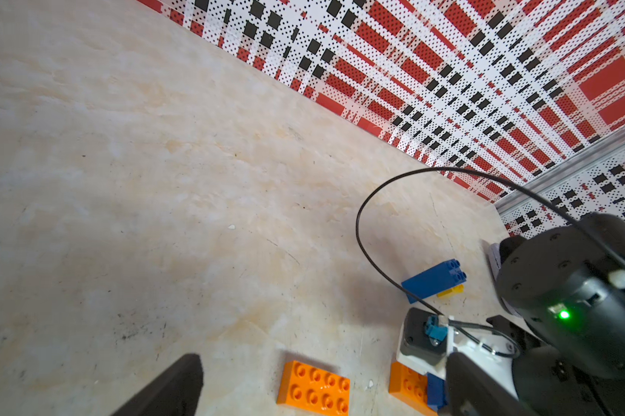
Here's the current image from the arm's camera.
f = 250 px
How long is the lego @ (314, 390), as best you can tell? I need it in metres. I'd say 0.066m.
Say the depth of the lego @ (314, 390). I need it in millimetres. It's roughly 223mm from the lens.
